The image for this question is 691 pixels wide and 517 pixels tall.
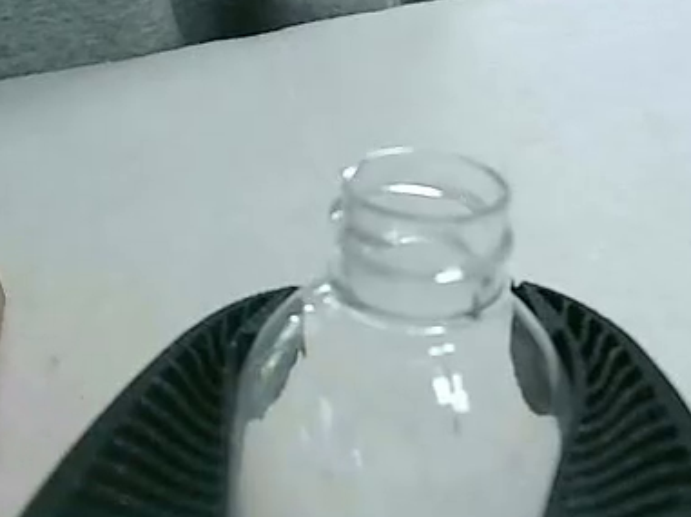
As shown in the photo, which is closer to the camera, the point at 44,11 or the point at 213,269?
the point at 213,269

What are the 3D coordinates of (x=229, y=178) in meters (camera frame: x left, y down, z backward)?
(0.049, -0.034, -0.354)

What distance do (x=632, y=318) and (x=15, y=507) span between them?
196mm

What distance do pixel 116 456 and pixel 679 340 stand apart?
21.3 cm

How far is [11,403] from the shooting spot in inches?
10.61

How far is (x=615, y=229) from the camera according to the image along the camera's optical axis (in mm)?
306

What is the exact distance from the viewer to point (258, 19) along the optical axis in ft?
1.657

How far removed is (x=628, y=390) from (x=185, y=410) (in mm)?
56

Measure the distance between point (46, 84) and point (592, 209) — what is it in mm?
283

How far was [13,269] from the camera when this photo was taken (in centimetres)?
32.0

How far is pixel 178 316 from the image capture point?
11.49 inches

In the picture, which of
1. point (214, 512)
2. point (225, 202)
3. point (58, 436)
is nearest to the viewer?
point (214, 512)

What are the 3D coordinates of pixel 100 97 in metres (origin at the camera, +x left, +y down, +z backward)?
(0.122, -0.081, -0.418)

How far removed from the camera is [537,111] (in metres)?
0.375

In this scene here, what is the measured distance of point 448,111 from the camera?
38.1cm

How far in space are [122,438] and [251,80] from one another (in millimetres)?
339

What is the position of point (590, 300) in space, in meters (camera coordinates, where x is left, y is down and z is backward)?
(-0.085, 0.015, -0.279)

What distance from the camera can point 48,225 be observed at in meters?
0.340

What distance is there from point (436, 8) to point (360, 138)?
0.143 m

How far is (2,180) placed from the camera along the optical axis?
368 mm

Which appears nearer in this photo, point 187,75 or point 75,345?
point 75,345

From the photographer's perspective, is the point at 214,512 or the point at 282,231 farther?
the point at 282,231

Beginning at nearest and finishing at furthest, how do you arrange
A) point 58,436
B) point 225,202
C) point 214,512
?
1. point 214,512
2. point 58,436
3. point 225,202
